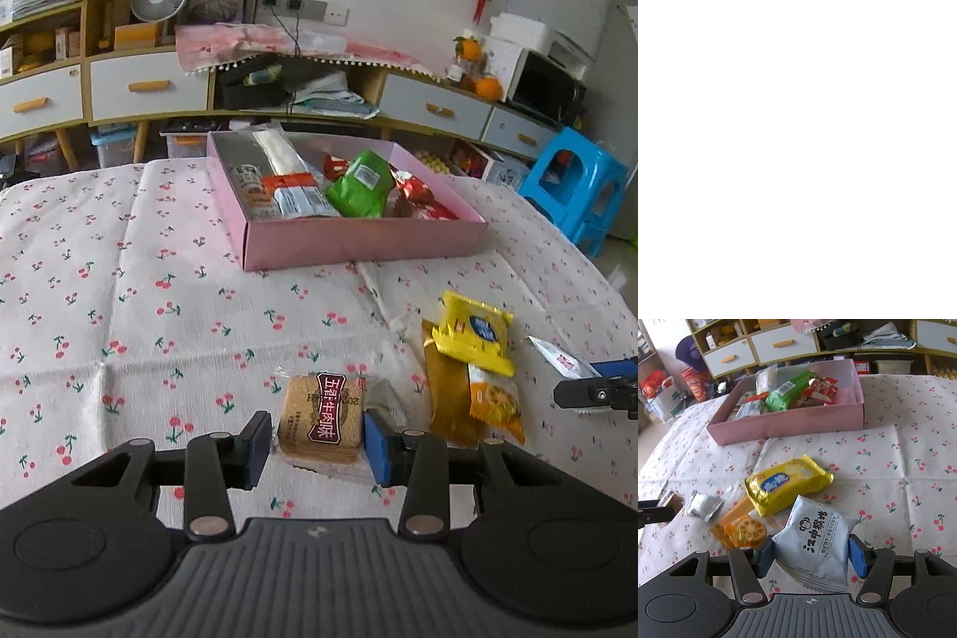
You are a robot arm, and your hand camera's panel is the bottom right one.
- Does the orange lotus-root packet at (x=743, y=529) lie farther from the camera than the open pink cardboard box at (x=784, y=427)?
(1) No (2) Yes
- (1)
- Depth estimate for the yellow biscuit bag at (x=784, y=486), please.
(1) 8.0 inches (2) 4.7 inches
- (1)
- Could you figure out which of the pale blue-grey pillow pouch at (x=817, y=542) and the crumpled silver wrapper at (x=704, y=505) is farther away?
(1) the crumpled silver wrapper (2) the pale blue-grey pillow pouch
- (1)
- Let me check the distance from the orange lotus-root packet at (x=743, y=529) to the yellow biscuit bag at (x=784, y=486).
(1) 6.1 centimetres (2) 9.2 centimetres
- (1)
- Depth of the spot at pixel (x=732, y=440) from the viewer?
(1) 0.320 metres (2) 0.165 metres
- (1)
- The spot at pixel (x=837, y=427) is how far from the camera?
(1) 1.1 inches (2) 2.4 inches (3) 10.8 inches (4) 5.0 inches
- (3)
